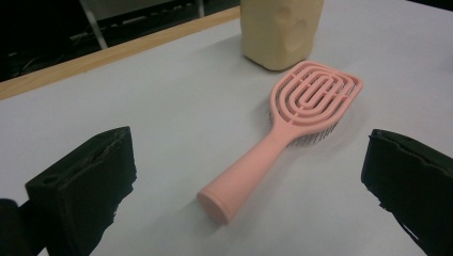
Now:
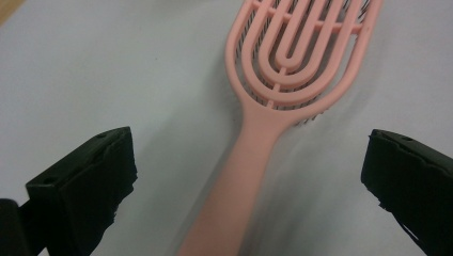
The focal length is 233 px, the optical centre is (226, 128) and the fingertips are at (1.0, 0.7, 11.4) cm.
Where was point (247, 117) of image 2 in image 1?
[275, 126]
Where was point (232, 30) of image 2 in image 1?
[277, 83]
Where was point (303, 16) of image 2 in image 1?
[317, 87]
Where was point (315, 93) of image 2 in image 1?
[318, 120]
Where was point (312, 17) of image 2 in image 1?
[322, 89]
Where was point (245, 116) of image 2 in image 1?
[274, 125]
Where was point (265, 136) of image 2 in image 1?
[284, 136]
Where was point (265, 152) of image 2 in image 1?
[282, 143]
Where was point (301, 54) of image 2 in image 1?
[313, 103]
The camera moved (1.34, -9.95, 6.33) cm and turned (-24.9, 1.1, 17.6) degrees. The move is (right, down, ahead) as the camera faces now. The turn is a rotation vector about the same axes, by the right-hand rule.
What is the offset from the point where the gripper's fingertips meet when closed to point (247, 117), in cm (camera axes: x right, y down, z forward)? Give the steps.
In image 1: (275, 126)
Lens distortion: small
Corrected for the turn = (275, 126) rotated by (24.9, -1.1, -17.6) degrees = (256, 3)
Parallax in y = 3 - 117 = -114 px
Pixels from centre = 3 - 128 = -125 px
Depth = (focal length * move down - pixels from centre * move ahead) / parallax = (233 * (-9.95) - (-125) * 6.33) / (-114) = (-2318.35 - (-791.25)) / (-114) = -1527.1 / (-114) = 13.4 cm
Right of the camera = (x - centre x) * depth / focal length = (247 - 226) * 13.4 / 233 = 1.2 cm
Down from the camera = (y - centre y) * depth / focal length = (117 - 128) * 13.4 / 233 = -0.6 cm
From the fingertips = (right, down, depth) - fingertips = (1.2, -0.6, 13.4) - (1.0, 0.7, 11.4) = (0.2, -1.3, 2.0) cm
Would the fingertips close on that exact spot? no
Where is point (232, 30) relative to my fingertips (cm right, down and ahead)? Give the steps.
In image 1: (277, 83)
Lens distortion: small
Corrected for the turn = (277, 83) rotated by (24.9, -1.1, -17.6) degrees = (246, -55)
Parallax in y = -55 - 30 = -85 px
Pixels from centre = -55 - 128 = -183 px
Depth = (focal length * move down - pixels from centre * move ahead) / parallax = (233 * (-9.95) - (-183) * 6.33) / (-85) = (-2318.35 - (-1158.39)) / (-85) = -1159.96 / (-85) = 13.6 cm
Right of the camera = (x - centre x) * depth / focal length = (232 - 226) * 13.6 / 233 = 0.4 cm
Down from the camera = (y - centre y) * depth / focal length = (30 - 128) * 13.6 / 233 = -5.7 cm
From the fingertips = (right, down, depth) - fingertips = (0.4, -5.7, 13.6) - (1.0, 0.7, 11.4) = (-0.6, -6.4, 2.2) cm
Would the fingertips close on that exact spot? no
